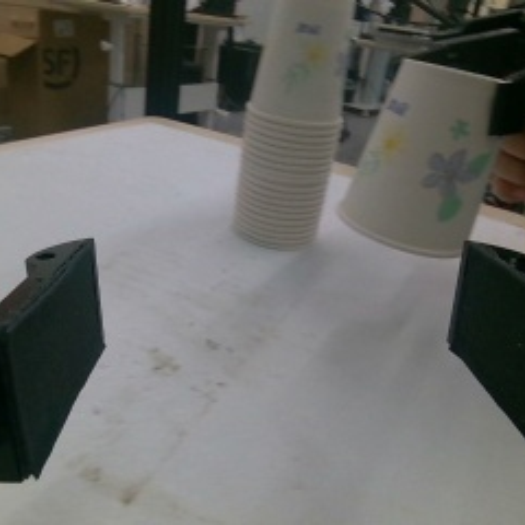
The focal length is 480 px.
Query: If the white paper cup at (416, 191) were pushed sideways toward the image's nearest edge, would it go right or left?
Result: right
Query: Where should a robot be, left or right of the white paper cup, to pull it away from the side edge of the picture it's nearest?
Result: left
